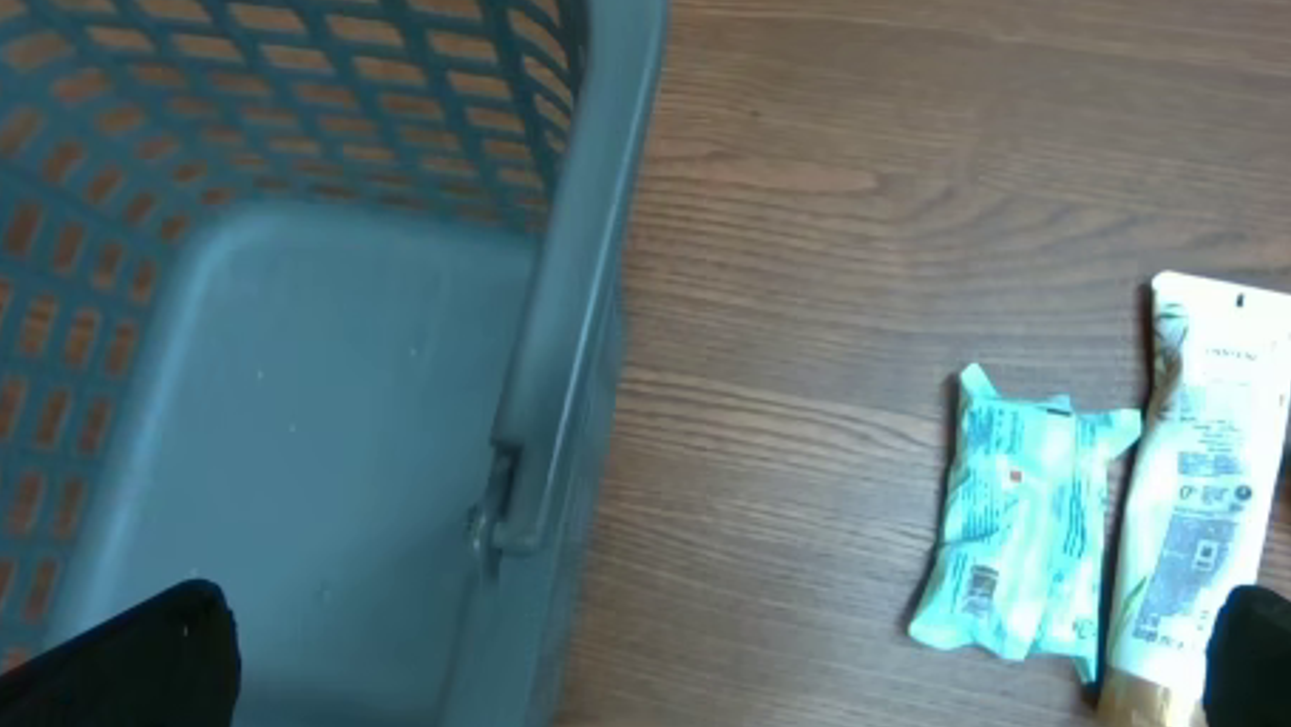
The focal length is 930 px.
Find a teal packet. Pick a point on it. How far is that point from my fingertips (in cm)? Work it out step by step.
Where the fingertips would meet: at (701, 636), depth ≈ 9.5 cm
Teal packet: at (1011, 592), depth ≈ 39.8 cm
Ahead = object depth − fingertip depth = 39.8 − 9.5 = 30.3 cm
Right of the fingertips ≈ 13.1 cm
Down from the fingertips ≈ 8.8 cm
Distance = √(ahead² + right² + down²) = √(30.3² + 13.1² + 8.8²) = 34.2 cm
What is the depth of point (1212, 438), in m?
0.398
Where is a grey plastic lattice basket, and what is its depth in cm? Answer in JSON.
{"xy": [231, 41], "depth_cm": 32.0}
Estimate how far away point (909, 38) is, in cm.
50.1
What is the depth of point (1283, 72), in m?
0.484
